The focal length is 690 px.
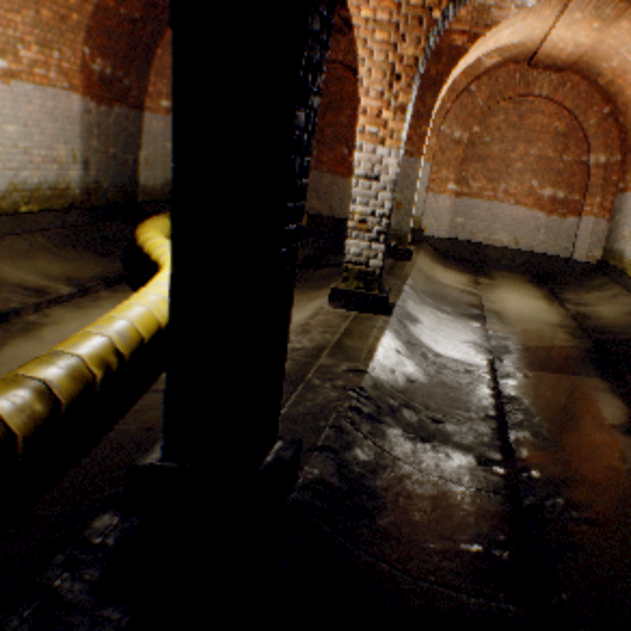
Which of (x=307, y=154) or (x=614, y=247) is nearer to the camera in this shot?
(x=307, y=154)

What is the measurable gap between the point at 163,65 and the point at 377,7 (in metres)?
7.44

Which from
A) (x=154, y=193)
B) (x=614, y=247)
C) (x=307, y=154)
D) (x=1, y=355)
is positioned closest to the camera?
(x=307, y=154)

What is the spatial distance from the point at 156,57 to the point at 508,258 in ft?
29.9

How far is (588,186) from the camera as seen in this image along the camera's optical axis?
16349mm

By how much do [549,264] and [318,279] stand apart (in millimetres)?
8332

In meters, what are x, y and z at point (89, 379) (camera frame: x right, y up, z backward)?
(-1.31, -0.41, -4.44)

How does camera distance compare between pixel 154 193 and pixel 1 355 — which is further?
pixel 154 193

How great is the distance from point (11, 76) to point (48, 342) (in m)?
4.25

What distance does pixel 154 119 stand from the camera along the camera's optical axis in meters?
13.8

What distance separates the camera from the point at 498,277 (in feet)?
52.0

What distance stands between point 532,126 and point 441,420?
514 inches

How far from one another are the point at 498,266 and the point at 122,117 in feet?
30.7

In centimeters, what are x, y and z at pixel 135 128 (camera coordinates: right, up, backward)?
(-297, 317, -1314)

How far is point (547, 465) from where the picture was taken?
5.31 metres

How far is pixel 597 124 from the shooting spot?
52.2 feet

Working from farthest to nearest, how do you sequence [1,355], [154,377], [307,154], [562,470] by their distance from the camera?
1. [1,355]
2. [154,377]
3. [562,470]
4. [307,154]

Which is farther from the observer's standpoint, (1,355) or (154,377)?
(1,355)

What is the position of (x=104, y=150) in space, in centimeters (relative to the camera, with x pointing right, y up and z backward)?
(-324, 259, -1223)

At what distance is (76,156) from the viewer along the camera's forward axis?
11431 mm

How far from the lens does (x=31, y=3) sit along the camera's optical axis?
9.67m

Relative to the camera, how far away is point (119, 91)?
1239cm

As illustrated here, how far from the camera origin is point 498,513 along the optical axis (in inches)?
164
